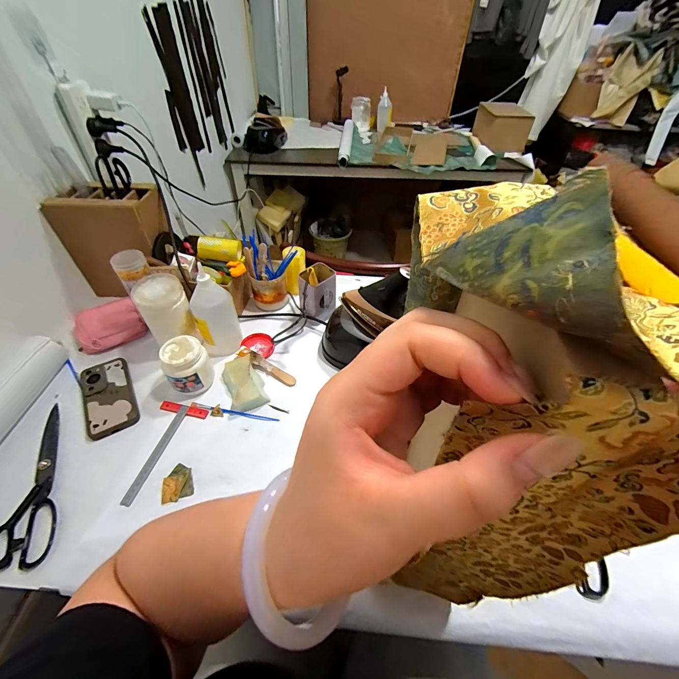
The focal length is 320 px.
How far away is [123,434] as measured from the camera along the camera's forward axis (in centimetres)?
55.4

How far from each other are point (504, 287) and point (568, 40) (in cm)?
238.7

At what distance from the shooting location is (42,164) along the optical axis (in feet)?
2.080

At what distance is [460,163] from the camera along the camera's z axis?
1477mm

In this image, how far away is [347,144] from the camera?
5.056 ft

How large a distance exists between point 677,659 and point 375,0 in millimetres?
2362

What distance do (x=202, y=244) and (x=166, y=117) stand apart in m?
0.624

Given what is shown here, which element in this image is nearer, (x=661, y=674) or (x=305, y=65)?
(x=661, y=674)

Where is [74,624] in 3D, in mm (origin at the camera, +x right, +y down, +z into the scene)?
(-181, 195, 222)

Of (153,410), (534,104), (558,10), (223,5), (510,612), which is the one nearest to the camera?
(510,612)

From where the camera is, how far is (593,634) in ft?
1.293

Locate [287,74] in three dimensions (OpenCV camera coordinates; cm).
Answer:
(-28.4, -145.5, 178.1)

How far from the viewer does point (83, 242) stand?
70.8cm

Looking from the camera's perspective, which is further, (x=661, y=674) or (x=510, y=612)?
(x=661, y=674)

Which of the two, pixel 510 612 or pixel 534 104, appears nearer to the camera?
pixel 510 612

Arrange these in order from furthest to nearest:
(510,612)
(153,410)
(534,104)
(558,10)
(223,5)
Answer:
(534,104) > (558,10) > (223,5) > (153,410) > (510,612)

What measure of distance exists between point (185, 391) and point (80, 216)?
43.5cm

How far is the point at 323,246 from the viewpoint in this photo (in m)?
2.021

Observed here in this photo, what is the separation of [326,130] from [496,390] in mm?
2033

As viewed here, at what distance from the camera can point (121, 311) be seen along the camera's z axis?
694 millimetres

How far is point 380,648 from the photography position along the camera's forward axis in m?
0.523

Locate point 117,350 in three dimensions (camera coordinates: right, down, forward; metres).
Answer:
(-0.473, 0.023, 0.690)

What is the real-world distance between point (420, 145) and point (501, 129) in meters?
0.399
